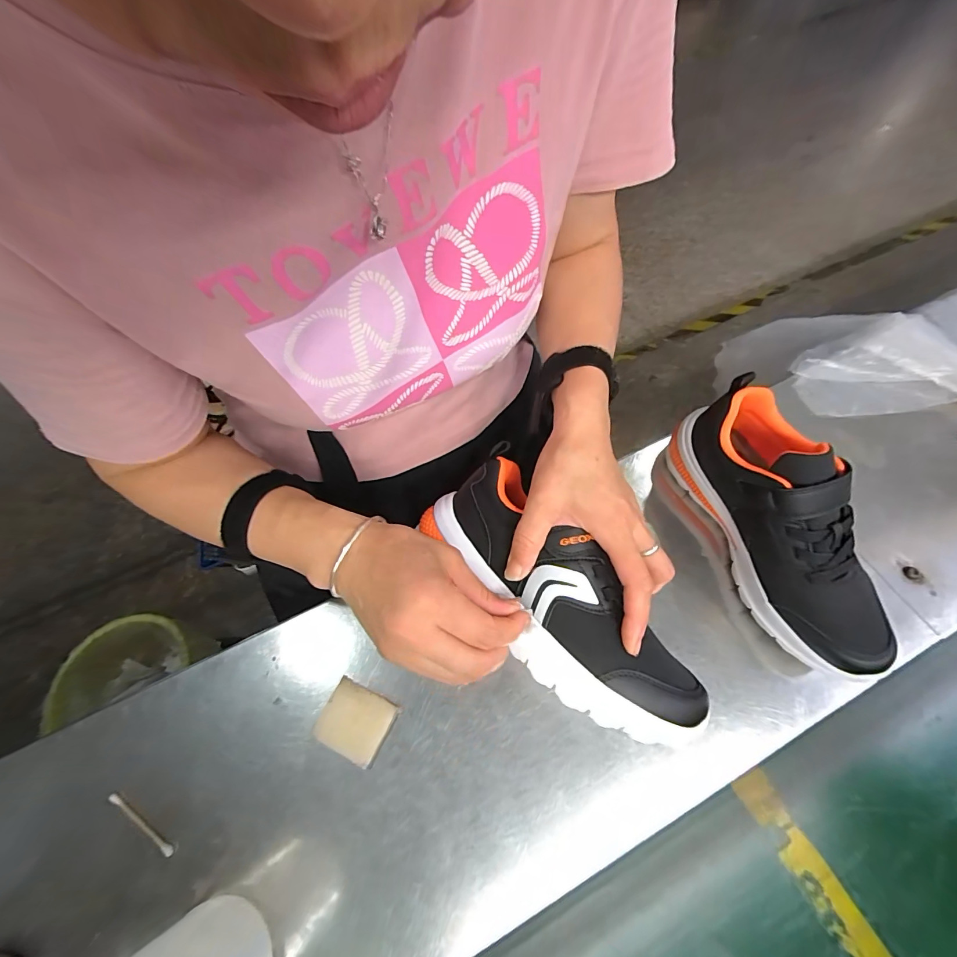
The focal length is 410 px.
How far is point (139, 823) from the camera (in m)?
0.30
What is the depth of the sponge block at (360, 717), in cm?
33.2
